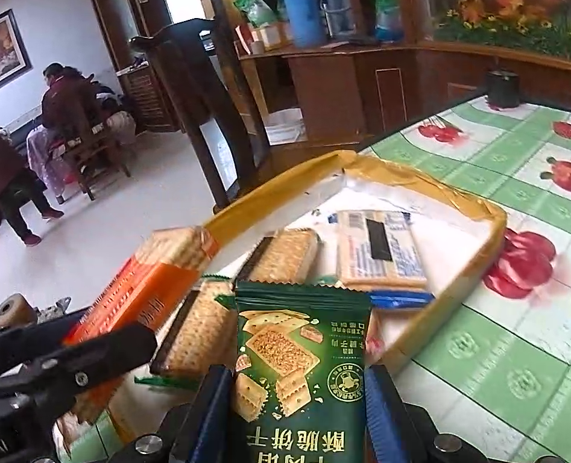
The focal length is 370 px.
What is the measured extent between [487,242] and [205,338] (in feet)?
0.645

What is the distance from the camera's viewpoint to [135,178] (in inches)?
112.00

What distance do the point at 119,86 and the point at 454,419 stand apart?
15.657 feet

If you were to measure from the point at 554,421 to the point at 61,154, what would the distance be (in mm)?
3238

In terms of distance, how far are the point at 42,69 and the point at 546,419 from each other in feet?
16.671

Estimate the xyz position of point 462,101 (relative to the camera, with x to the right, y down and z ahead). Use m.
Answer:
(0.283, -0.220, 0.531)

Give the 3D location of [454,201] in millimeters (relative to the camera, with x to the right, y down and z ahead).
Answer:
(136, -27, 278)

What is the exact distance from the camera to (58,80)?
2.397m

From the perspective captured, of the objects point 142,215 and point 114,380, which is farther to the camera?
point 142,215

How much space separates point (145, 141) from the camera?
145.90 inches

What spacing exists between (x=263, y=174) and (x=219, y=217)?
828 millimetres

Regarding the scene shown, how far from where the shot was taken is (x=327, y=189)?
0.362 metres

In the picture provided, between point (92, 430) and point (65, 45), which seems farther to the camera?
point (65, 45)

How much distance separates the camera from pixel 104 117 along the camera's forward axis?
9.026 feet

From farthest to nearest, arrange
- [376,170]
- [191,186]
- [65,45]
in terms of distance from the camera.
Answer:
[65,45]
[191,186]
[376,170]

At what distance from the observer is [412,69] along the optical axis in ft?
4.316

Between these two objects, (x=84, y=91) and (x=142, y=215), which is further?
(x=84, y=91)

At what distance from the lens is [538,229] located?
0.266m

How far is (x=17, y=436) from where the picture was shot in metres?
0.074

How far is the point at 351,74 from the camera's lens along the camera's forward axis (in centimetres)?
138.7

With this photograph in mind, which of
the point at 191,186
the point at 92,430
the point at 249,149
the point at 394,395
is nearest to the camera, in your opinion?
the point at 394,395

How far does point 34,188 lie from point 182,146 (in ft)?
4.600

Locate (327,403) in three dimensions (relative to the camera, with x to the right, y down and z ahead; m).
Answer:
(0.013, 0.053, 0.105)
